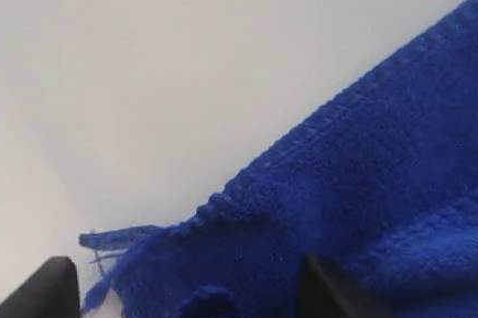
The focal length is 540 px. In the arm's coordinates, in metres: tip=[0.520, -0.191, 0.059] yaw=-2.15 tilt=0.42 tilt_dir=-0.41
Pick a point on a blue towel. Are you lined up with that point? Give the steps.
Blue towel: at (403, 183)
Going straight down, the gripper lands at: (192, 275)
Gap right in the picture ≈ 0.054 m
Gap up in the picture ≈ 0.025 m
Picture right, in the arm's axes = (cos(yaw), sin(yaw)) = (cos(-2.15), sin(-2.15)) = (-0.547, -0.837)
Picture up, in the arm's axes = (-sin(yaw), cos(yaw)) = (0.837, -0.547)
Move = gap right * picture right + gap up * picture up = 0.054 * (-0.547, -0.837) + 0.025 * (0.837, -0.547) = (-0.009, -0.059) m
Goal = tip + move = (0.520, -0.191) + (-0.009, -0.059) = (0.511, -0.250) m
Length of the move = sqrt((-0.009)^2 + (-0.059)^2) = 0.060 m
Lined up (within 0.02 m)? 0.060 >= 0.02, so no
